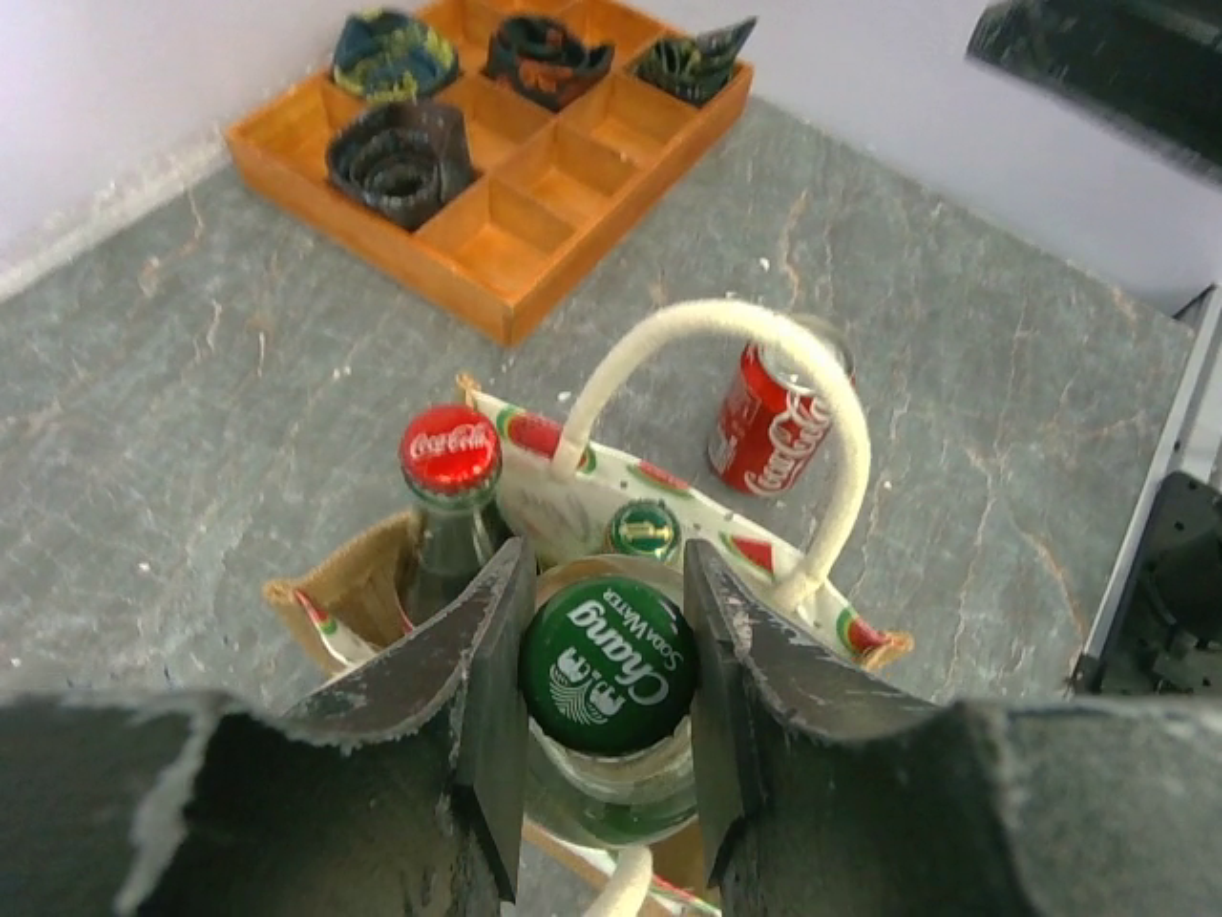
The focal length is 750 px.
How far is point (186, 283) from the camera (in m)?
0.516
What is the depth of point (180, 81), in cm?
52.3
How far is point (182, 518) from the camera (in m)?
0.434
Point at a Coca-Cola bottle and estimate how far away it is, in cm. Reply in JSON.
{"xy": [451, 444], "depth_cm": 19.7}
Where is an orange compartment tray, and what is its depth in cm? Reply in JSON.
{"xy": [569, 180], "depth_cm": 60.7}
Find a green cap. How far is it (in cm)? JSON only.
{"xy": [608, 648], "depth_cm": 10.7}
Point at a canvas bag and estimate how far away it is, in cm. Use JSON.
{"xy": [562, 488], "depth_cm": 34.6}
